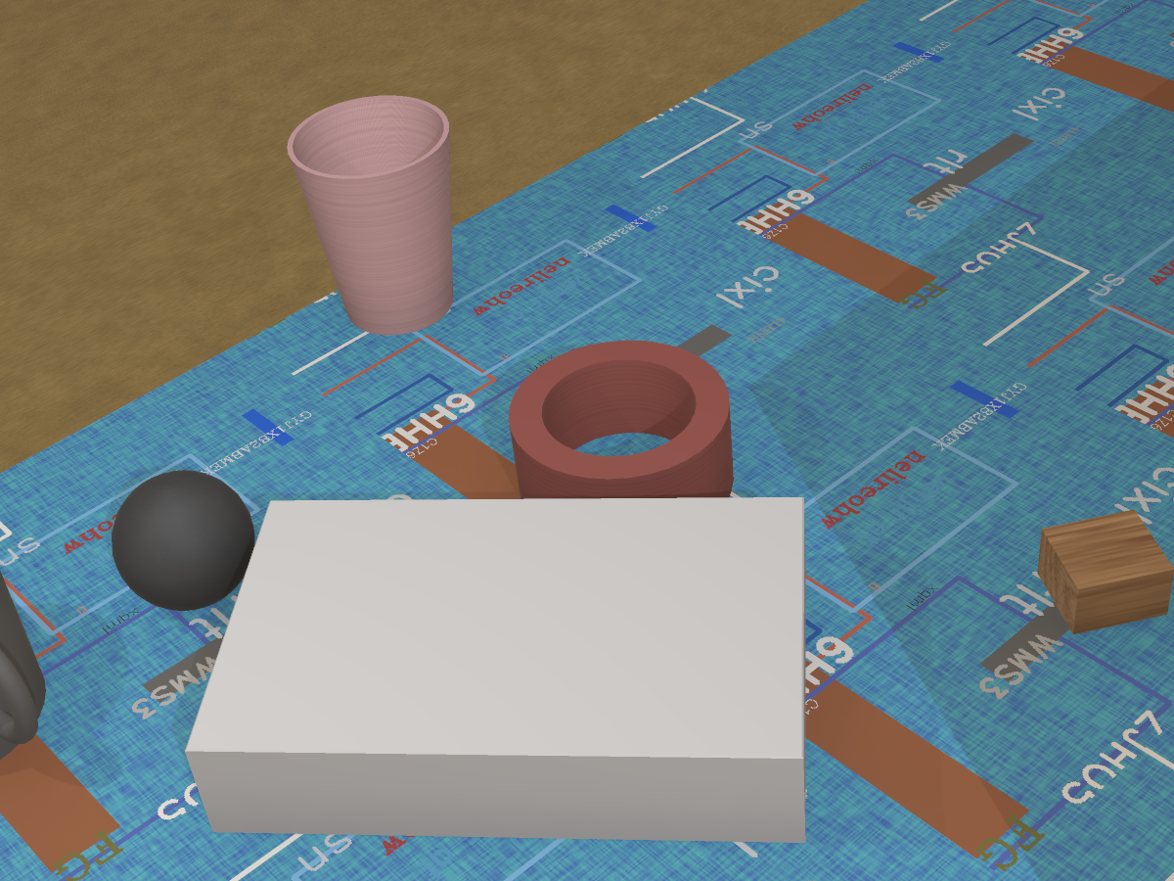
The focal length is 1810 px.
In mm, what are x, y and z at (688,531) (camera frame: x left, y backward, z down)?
(-45, -807, 40)

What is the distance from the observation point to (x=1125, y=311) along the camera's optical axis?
990 mm

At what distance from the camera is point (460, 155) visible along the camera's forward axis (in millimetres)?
2987

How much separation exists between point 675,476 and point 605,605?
0.10 metres

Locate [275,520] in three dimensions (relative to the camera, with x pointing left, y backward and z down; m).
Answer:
(0.144, -0.838, 0.037)

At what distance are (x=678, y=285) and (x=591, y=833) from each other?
1.306 feet

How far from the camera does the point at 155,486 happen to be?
845mm

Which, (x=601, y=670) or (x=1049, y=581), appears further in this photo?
(x=1049, y=581)

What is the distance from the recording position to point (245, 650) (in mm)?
774

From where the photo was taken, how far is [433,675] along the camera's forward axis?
75.3 cm

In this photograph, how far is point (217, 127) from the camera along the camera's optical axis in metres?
3.13

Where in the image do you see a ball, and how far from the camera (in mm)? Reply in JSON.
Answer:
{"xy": [183, 540], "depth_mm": 831}

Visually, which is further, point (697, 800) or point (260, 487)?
point (260, 487)

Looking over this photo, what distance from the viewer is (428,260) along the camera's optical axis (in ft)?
3.31

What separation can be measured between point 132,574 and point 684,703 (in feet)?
0.91

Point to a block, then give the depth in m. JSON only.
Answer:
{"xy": [1105, 572], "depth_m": 0.799}

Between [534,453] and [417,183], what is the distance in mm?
189

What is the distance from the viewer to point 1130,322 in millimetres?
983

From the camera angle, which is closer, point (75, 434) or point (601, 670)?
point (601, 670)
